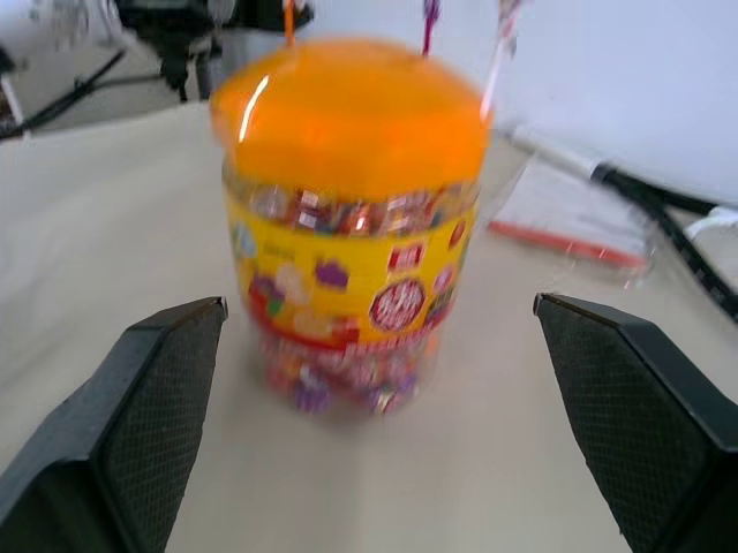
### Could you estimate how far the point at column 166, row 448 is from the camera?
about 7 centimetres

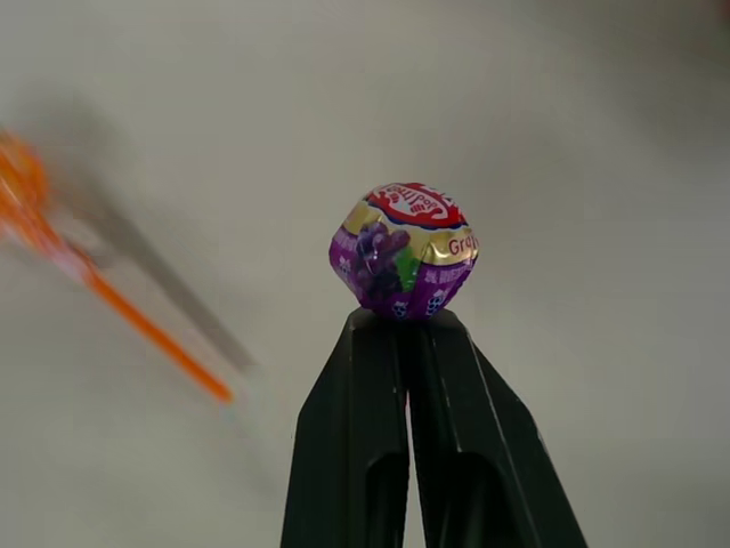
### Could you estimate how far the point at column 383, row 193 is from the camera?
about 9 centimetres

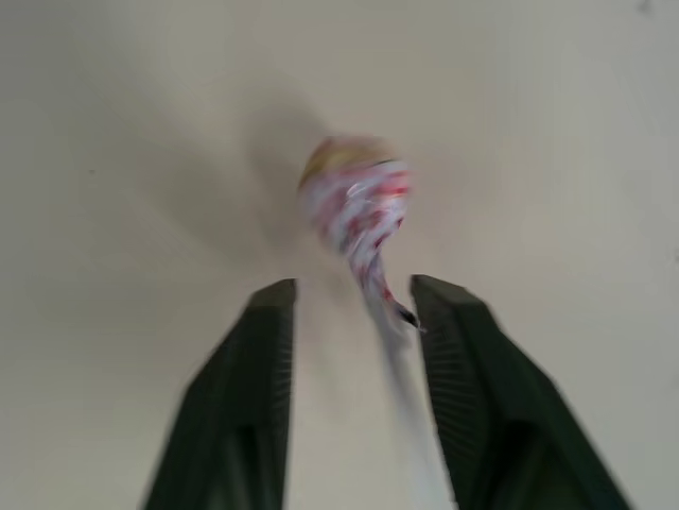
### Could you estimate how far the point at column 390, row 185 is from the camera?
about 10 centimetres

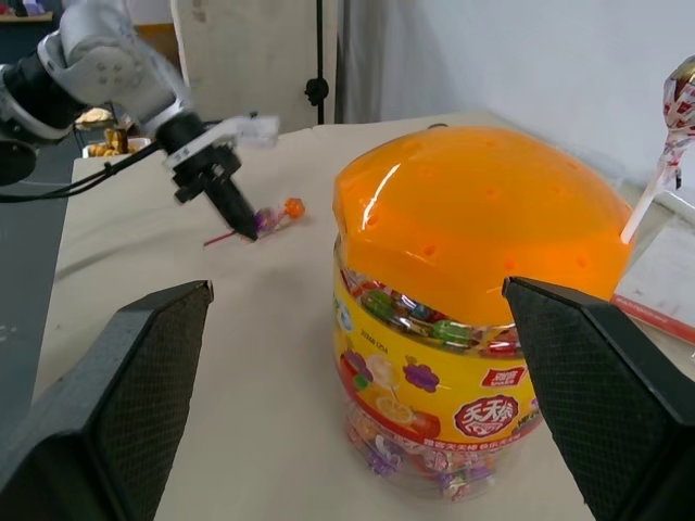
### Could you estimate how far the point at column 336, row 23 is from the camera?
about 108 centimetres

